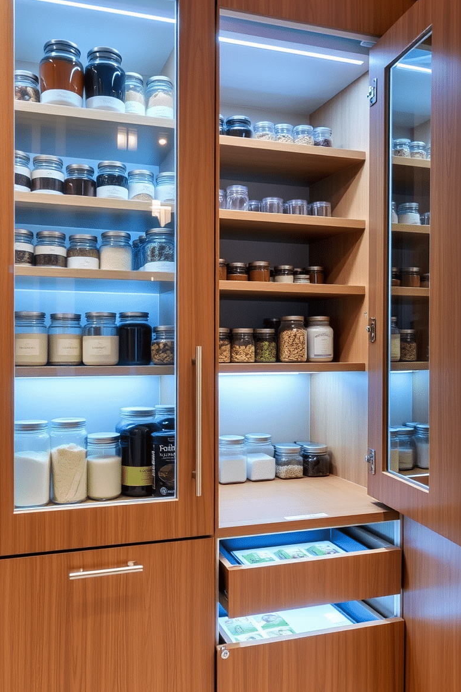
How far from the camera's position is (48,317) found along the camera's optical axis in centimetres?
144

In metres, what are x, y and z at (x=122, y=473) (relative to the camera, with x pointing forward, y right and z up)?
(1.48, -0.28, -0.33)

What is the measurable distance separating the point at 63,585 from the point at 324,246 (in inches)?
58.8

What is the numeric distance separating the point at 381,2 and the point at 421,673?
193 cm

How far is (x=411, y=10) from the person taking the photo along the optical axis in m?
1.55

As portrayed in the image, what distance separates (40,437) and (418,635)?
1171mm

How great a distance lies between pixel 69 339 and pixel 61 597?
0.63 meters

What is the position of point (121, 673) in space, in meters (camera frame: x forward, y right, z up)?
(1.39, -0.27, -0.82)

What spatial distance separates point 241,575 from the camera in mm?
1484

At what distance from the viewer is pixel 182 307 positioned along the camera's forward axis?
148 centimetres

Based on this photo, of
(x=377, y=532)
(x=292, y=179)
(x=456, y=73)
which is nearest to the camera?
(x=456, y=73)

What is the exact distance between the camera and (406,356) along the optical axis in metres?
1.60

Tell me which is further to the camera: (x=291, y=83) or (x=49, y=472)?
(x=291, y=83)

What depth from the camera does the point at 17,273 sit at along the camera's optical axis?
1.37 metres

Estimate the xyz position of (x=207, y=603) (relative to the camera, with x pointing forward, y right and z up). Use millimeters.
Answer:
(1476, -60, -684)

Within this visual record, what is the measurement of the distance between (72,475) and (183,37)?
3.74 feet

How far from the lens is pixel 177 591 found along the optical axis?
145 cm

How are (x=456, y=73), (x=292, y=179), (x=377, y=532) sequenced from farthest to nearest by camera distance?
(x=292, y=179)
(x=377, y=532)
(x=456, y=73)

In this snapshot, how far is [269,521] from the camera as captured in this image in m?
1.54

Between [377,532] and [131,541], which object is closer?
[131,541]

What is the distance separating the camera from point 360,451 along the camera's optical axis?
1.93m

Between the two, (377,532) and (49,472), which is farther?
(377,532)

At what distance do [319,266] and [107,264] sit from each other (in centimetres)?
88
